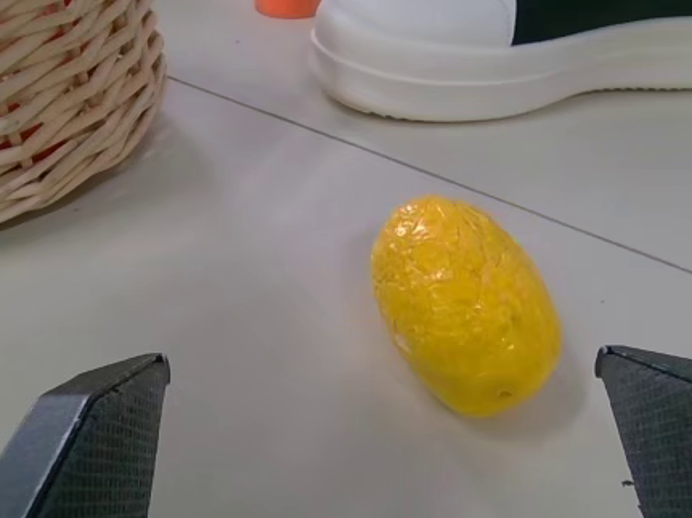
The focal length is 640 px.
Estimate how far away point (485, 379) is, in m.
0.164
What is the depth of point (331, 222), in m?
0.251
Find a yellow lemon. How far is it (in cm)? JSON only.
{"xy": [468, 311], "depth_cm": 16.4}
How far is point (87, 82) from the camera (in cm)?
22.2
